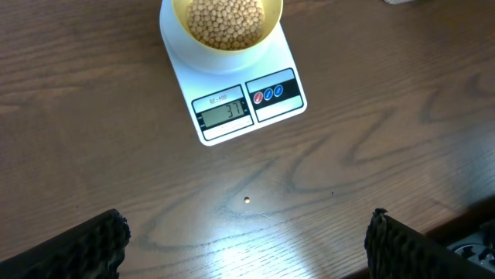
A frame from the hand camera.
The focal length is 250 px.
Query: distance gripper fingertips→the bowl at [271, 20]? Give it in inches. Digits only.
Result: 10.4
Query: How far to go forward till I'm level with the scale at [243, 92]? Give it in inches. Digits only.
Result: 9.9
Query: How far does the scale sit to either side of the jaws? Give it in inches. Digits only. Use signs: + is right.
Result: -0.3
